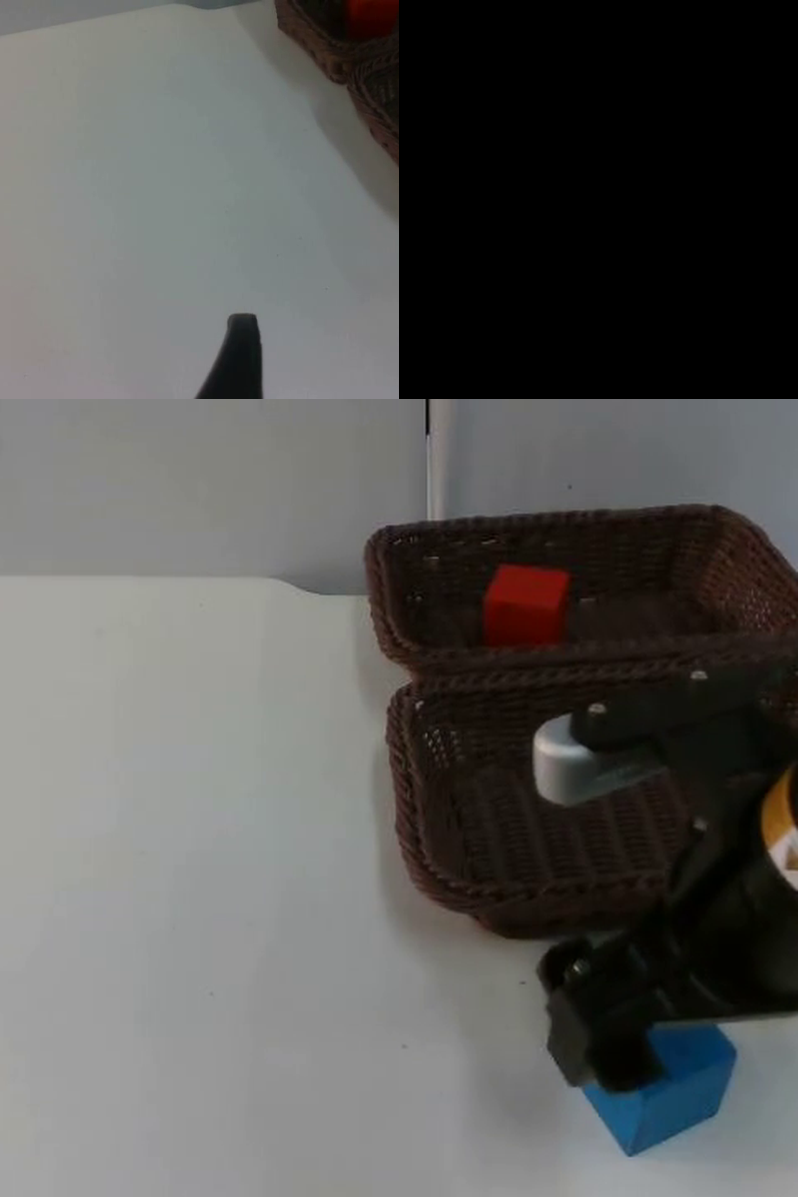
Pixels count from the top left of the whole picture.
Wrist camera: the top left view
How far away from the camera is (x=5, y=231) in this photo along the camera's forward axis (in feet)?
1.618

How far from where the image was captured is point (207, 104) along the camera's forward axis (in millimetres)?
581

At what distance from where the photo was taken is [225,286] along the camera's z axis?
1.485ft

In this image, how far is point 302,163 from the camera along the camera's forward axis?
529 millimetres

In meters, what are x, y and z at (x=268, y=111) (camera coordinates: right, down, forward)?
(0.078, -0.098, 0.571)

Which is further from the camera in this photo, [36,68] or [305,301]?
[36,68]

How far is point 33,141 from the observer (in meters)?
0.557

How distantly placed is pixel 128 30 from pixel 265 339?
0.432 metres

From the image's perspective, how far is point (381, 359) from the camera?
1.349ft

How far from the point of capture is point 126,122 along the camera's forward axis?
1.867ft

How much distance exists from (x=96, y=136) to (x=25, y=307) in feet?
0.654

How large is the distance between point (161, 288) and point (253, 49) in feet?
1.096

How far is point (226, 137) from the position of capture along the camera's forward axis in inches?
21.76

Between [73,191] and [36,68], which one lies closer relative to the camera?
[73,191]

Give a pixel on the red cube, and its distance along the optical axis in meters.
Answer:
(372, 12), 0.574 meters

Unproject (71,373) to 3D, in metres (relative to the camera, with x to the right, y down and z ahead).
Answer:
(-0.102, 0.140, 0.414)

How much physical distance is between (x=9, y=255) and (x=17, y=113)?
0.599 ft

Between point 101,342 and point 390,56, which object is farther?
point 390,56
